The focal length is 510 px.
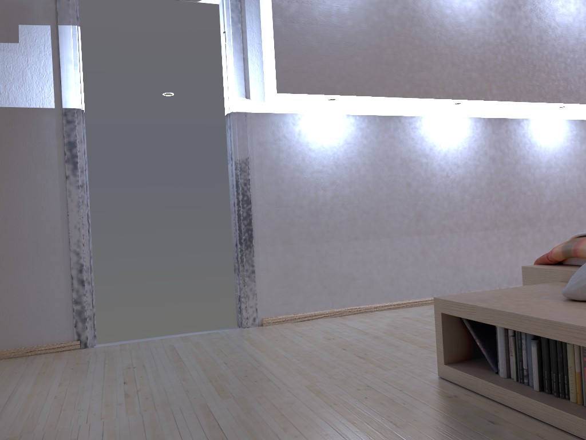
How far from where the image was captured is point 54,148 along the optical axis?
274 cm

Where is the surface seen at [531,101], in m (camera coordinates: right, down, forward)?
(1.68, -0.84, 3.59)

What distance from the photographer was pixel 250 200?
3.09 m

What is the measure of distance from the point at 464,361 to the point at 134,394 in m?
1.27

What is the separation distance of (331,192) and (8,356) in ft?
6.70

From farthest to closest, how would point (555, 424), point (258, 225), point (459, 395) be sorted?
point (258, 225) > point (459, 395) > point (555, 424)

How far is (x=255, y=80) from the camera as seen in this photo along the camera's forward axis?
123 inches

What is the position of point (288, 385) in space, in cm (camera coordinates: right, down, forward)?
(-2, 63, 194)

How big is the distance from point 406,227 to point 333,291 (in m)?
0.68

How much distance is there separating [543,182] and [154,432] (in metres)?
3.44

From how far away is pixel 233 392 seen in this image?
1895 mm

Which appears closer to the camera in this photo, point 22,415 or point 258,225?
point 22,415

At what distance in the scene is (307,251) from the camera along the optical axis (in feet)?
10.6

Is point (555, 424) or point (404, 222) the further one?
point (404, 222)

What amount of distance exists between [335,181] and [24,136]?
1.81 metres

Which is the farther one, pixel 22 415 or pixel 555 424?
pixel 22 415

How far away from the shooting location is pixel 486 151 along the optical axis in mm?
3717

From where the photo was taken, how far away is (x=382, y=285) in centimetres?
340

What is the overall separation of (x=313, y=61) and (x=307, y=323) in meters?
1.58

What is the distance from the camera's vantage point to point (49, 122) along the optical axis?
8.96 feet

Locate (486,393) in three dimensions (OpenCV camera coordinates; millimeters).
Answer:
(646, 577, 1691)

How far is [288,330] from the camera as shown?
2923mm

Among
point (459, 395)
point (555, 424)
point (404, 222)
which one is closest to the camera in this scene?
point (555, 424)
